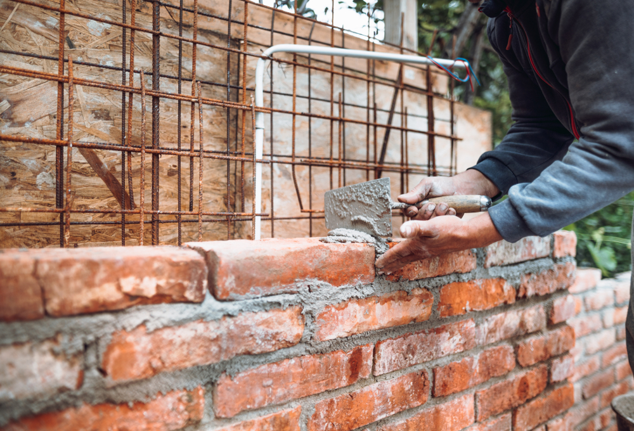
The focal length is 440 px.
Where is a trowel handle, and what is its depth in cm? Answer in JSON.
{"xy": [456, 203], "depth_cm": 71.6}
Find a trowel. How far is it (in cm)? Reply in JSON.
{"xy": [380, 206], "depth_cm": 67.3}
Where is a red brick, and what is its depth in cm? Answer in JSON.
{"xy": [200, 343], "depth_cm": 51.5}
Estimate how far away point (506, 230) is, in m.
0.62
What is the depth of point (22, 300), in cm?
43.4
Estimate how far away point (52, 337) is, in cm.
44.9
